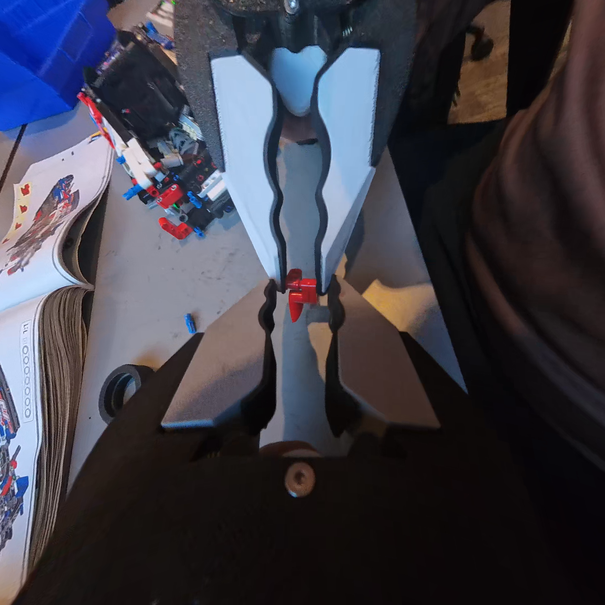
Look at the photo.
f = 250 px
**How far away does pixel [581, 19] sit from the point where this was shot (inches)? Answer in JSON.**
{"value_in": 4.8}

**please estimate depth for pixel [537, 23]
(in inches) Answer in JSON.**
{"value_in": 9.9}

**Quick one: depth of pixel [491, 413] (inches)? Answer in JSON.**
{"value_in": 7.8}

